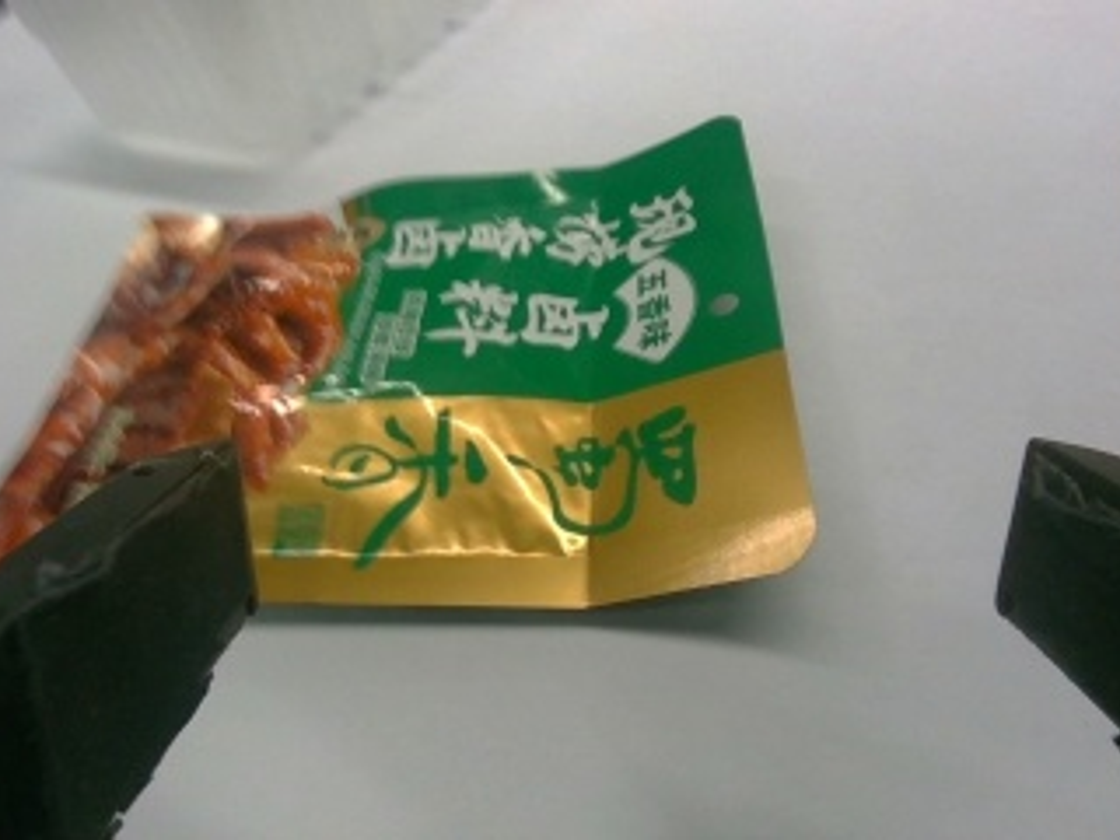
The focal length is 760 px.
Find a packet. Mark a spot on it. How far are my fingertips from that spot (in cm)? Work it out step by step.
Where the fingertips would meet: pixel (619, 463), depth ~ 11.2 cm
Packet: pixel (481, 358), depth ~ 22.1 cm
Forward = object depth - fingertip depth = 22.1 - 11.2 = 10.9 cm
Right of the fingertips ~ -3.1 cm
Down from the fingertips ~ -2.4 cm
Distance = sqrt(forward**2 + right**2 + down**2) = sqrt(10.9**2 + (-3.1)**2 + (-2.4)**2) = 11.6 cm
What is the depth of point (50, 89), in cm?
43.4
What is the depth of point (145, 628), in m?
0.07
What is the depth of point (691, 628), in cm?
17.8
